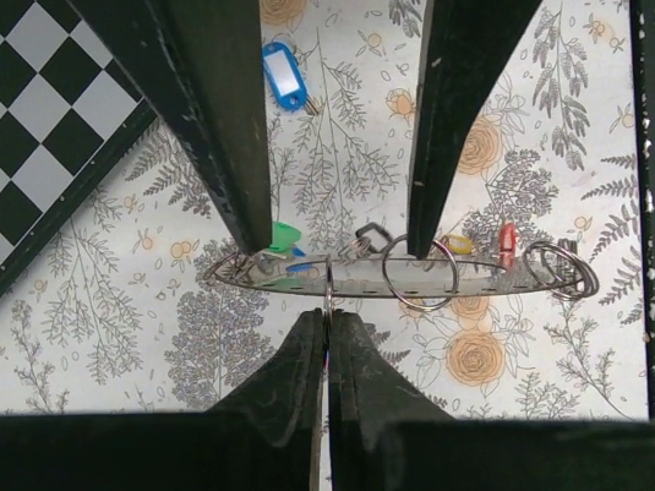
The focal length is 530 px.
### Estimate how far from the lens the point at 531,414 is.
~14 in

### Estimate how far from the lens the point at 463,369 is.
~14 in

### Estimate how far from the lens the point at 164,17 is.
~3 in

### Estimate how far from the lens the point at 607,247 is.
~14 in

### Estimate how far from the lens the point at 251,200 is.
~5 in

